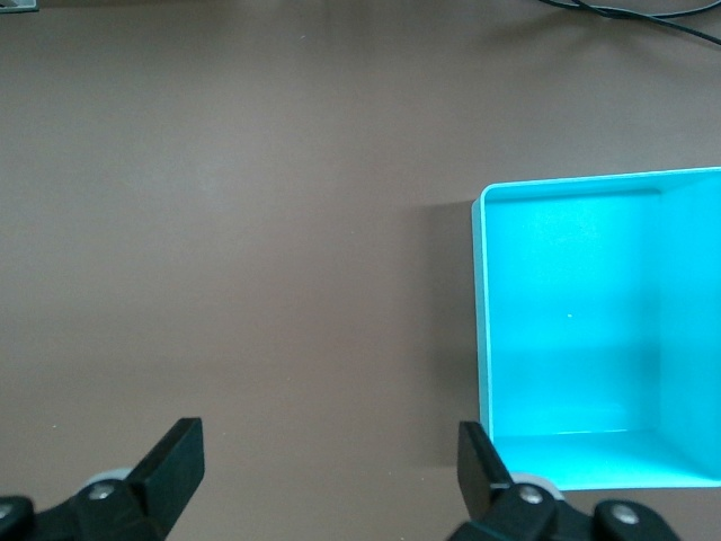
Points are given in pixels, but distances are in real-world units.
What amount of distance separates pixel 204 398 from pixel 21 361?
25.4 centimetres

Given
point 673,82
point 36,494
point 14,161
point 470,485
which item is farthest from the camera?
point 36,494

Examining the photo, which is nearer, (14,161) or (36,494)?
(14,161)

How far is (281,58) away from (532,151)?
1.043ft

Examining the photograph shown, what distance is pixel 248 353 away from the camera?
1.828ft

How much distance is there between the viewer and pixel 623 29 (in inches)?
19.30

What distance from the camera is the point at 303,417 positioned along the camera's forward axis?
561 millimetres

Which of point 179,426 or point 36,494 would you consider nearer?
point 179,426

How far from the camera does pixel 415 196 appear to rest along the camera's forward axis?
524 millimetres

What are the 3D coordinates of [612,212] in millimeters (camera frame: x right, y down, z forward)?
(294, -71, 511)

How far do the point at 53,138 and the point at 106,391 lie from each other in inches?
13.12

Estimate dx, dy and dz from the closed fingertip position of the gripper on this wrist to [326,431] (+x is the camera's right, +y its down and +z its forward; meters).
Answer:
(-0.037, 0.145, 0.397)

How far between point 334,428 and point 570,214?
39.4 cm

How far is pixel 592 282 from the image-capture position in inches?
20.51

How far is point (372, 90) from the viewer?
1.688 ft

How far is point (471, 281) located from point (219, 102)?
37.6 cm

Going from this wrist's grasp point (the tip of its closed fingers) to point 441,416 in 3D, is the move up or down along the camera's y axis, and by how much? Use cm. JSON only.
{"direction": "down", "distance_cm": 12.2}

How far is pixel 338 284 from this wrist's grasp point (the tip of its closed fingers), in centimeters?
38.0

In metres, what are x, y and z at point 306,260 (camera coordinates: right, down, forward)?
(-0.070, -0.014, 0.540)

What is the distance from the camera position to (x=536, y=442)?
0.531 meters

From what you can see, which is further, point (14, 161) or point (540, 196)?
point (14, 161)

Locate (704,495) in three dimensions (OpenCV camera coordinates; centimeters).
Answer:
(42.5, 27.8, 54.0)

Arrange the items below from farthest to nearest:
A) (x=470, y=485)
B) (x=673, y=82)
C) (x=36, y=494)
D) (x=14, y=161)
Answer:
(x=36, y=494) → (x=14, y=161) → (x=673, y=82) → (x=470, y=485)

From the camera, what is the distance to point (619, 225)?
1.680 feet

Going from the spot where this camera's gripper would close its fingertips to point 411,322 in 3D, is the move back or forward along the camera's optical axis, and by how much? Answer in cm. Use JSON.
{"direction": "forward", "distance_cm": 37.6}

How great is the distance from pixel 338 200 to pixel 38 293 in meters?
0.414

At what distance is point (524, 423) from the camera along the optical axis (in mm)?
543
